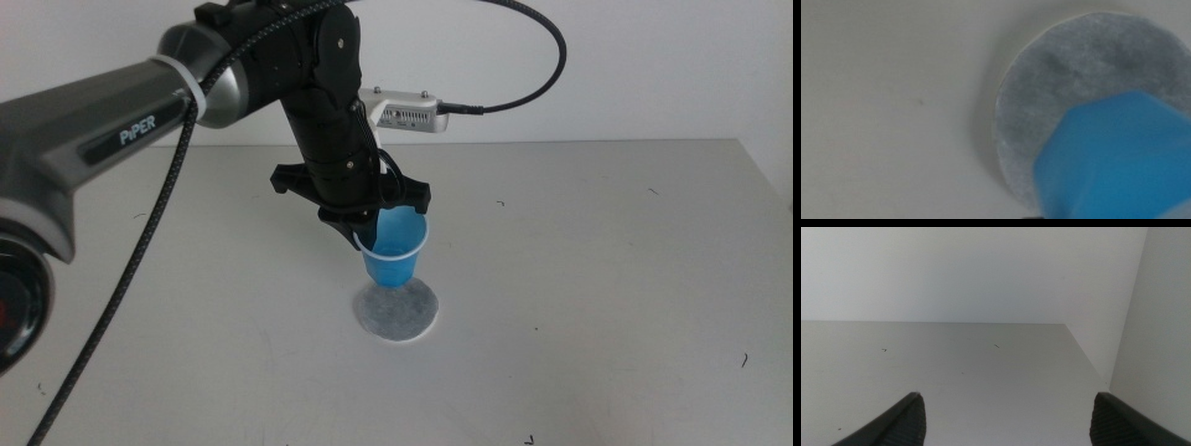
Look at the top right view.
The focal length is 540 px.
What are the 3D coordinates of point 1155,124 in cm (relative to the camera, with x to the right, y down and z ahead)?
(6.1, 0.6, 20.2)

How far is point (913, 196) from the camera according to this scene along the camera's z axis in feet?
0.725

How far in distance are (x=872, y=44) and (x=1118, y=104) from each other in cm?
9.8

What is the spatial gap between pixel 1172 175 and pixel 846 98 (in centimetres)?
12.6

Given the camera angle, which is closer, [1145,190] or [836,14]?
[1145,190]

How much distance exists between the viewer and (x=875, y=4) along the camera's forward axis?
0.211 metres

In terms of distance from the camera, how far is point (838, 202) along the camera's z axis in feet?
0.726

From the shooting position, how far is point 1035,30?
0.211 metres

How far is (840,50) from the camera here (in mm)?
213

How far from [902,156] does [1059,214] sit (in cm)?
7.5

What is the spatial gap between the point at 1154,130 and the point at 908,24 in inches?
4.01

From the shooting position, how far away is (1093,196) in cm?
17.0

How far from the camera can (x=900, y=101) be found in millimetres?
216

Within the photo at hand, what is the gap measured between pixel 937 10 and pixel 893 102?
0.131 ft

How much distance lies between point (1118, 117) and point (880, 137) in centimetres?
9.4

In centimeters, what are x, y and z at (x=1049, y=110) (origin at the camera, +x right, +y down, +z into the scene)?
(2.1, 0.0, 21.0)

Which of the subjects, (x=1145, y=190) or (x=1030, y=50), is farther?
(x=1030, y=50)

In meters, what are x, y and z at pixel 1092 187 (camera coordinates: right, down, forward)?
(0.032, 0.026, 0.174)

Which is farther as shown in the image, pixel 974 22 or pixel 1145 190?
pixel 974 22

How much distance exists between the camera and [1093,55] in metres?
0.206

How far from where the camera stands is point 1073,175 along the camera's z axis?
0.604 feet
